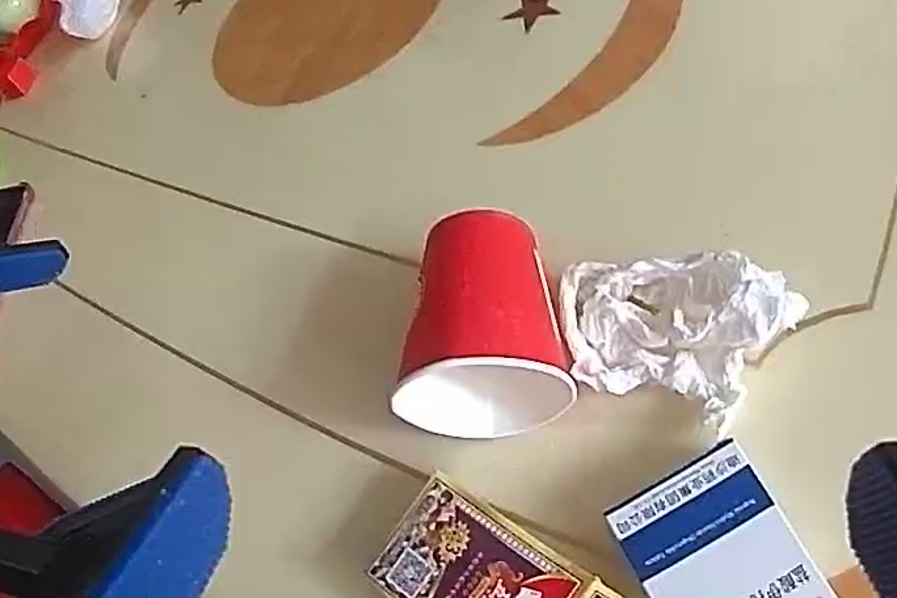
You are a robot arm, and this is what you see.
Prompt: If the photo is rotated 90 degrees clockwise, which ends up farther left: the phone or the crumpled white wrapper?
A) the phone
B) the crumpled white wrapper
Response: B

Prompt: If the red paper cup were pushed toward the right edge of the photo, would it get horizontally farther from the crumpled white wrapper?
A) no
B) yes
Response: A

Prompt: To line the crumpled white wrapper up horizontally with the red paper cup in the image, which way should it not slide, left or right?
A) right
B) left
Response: A

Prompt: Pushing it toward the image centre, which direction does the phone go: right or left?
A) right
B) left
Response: A

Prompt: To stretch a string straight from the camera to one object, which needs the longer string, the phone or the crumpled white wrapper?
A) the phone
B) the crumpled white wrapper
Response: A

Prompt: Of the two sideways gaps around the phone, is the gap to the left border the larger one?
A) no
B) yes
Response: A

